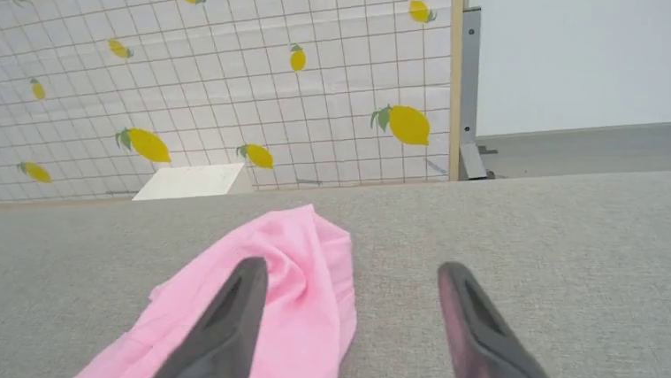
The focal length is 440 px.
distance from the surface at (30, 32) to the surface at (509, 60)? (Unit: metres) Approximately 0.984 metres.
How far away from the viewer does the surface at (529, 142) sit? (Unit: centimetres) Approximately 106.0 centimetres.
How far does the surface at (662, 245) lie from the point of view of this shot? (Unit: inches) Approximately 11.9 inches.
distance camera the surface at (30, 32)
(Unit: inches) Approximately 35.1 inches.
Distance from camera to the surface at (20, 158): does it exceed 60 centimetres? Yes.
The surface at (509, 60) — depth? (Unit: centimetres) Approximately 96.4 centimetres.
